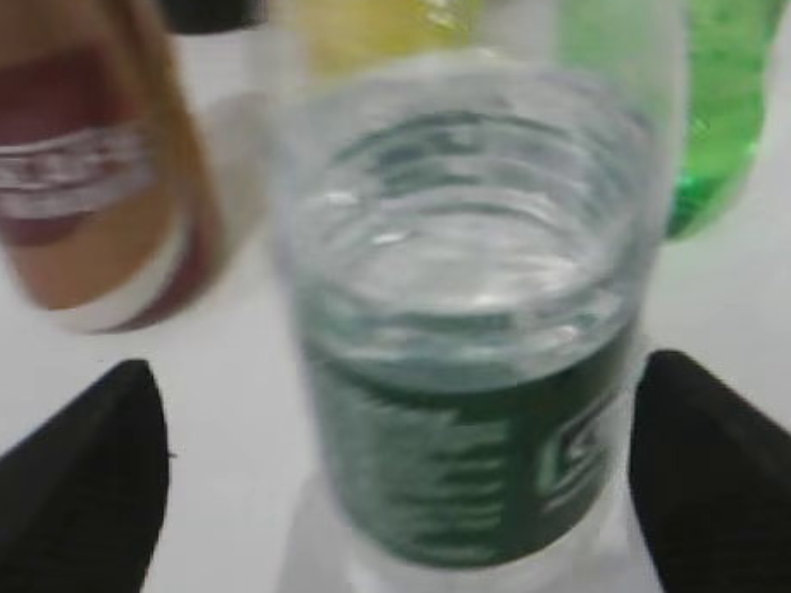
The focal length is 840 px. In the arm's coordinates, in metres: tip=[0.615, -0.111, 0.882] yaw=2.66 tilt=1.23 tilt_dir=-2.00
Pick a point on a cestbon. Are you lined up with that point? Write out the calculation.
Cestbon: at (462, 331)
Going straight down, the gripper lands at: (402, 425)
Offset right in the picture ≈ 0.010 m
Offset up in the picture ≈ -0.002 m
Picture right, in the arm's axes = (cos(yaw), sin(yaw)) = (cos(2.66), sin(2.66)) = (-0.886, 0.463)
Picture up, in the arm's axes = (-sin(yaw), cos(yaw)) = (-0.463, -0.886)
Move = offset right * picture right + offset up * picture up = 0.010 * (-0.886, 0.463) + (-0.002) * (-0.463, -0.886) = (-0.008, 0.006) m
New position = tip + move = (0.615, -0.111) + (-0.008, 0.006) = (0.607, -0.105) m
Distance to move = sqrt((-0.008)^2 + 0.006^2) = 0.010 m
Lined up (within 0.02 m)? 0.010 < 0.02, so yes
